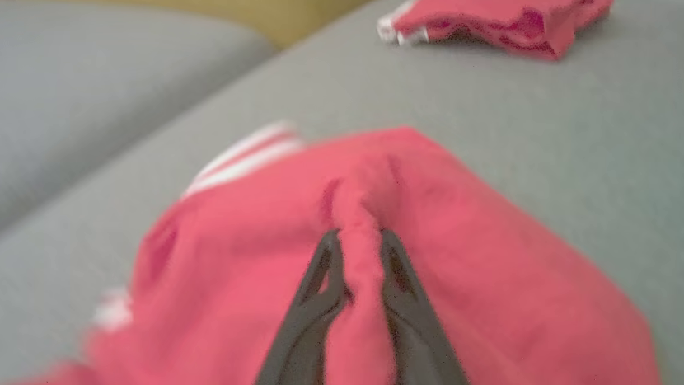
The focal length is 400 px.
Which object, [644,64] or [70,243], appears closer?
[70,243]

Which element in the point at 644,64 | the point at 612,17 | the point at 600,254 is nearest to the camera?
the point at 600,254

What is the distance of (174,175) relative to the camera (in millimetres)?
265

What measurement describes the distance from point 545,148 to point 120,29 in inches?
24.72

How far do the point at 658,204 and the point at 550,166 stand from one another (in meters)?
0.057

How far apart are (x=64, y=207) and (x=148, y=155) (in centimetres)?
6.4

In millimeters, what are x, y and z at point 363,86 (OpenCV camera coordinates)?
(18, -85, 324)

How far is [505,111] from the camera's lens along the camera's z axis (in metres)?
0.272

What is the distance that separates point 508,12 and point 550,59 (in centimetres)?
5.3

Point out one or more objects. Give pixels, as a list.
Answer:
- garment (516, 326)

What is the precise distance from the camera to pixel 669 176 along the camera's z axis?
0.713ft

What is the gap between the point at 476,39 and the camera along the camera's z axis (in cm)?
37.5

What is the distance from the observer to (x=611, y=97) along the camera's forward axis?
0.920 feet

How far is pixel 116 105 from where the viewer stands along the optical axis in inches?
18.01

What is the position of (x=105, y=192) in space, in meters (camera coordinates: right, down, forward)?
(-0.153, 0.000, 0.264)

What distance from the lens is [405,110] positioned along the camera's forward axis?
0.283 meters

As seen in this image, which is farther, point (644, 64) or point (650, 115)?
point (644, 64)

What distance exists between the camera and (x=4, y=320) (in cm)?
18.9
